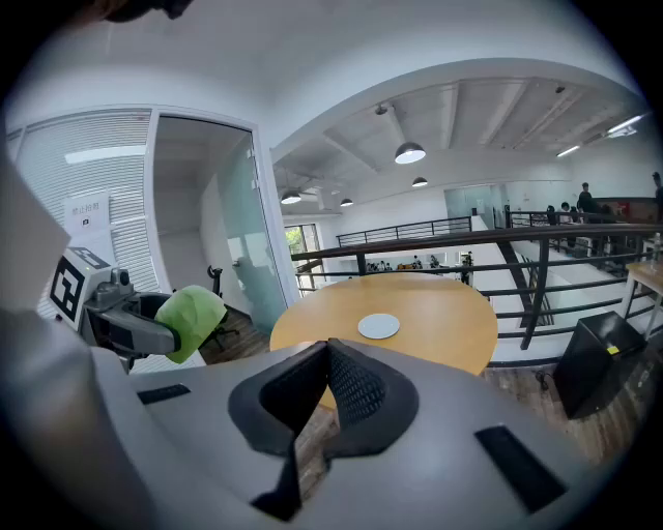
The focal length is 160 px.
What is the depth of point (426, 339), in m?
0.427
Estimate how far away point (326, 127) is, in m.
1.257
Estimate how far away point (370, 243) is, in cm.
123.2
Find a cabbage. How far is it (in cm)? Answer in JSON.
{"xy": [191, 319], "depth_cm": 11.8}
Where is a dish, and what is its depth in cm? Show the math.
Position in the image: (378, 325)
Edges: (357, 326), (399, 326)
Apparent span = 399 - 357 = 42 px
True span ~ 15.6 cm
Distance from the camera = focal length * true span / apparent span = 160 * 15.6 / 42 = 59.4 cm
